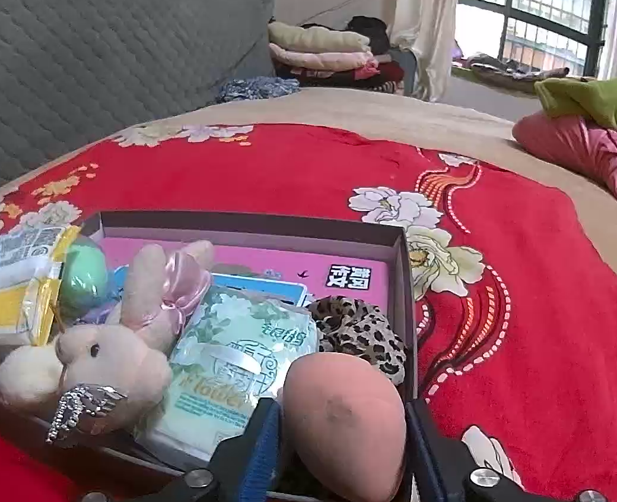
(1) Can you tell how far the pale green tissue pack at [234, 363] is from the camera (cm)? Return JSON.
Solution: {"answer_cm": 12.6}
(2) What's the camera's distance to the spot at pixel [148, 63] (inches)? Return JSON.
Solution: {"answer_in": 36.2}
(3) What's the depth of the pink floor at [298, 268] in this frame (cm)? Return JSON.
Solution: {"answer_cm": 28.7}
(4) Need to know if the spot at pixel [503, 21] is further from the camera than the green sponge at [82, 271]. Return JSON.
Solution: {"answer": true}
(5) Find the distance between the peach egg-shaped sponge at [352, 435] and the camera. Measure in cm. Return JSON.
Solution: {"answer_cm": 9.2}
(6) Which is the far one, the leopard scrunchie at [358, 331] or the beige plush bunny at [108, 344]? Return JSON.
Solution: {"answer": "leopard scrunchie"}
